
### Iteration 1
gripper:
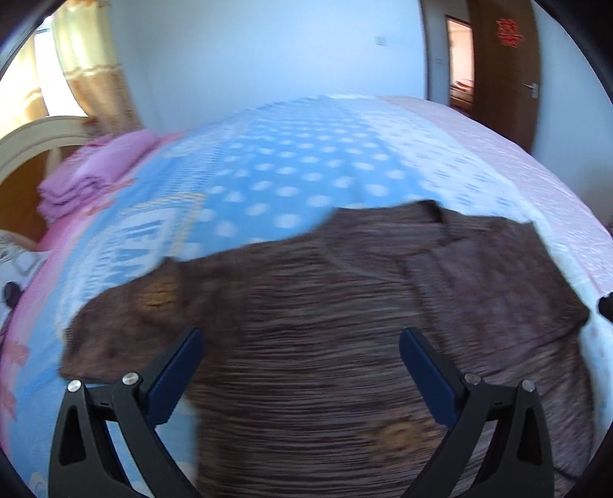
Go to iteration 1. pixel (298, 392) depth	6.1 inches.

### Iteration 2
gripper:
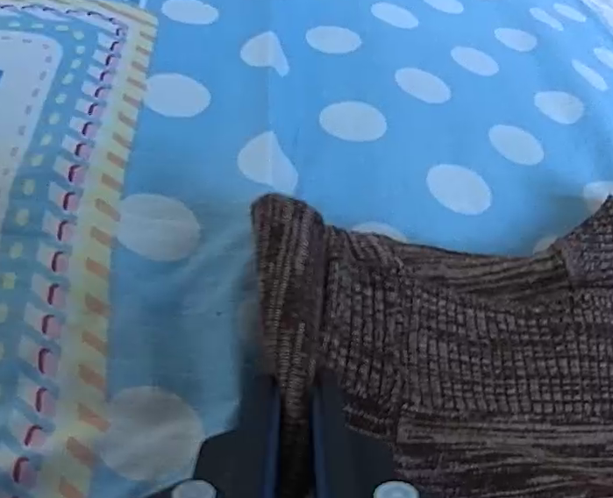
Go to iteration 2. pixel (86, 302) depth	6.3 inches.
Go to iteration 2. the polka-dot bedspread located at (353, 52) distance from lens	11.0 inches.
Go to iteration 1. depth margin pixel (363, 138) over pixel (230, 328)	10.8 inches.
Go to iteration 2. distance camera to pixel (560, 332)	7.0 inches.
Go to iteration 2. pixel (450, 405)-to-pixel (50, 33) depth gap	3.3 inches.
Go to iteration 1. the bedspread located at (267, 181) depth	15.2 inches.
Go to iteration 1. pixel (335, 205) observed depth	12.1 inches.
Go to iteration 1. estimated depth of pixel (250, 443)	5.1 inches.
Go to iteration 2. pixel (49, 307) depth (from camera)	6.1 inches.
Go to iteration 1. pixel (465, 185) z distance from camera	11.9 inches.
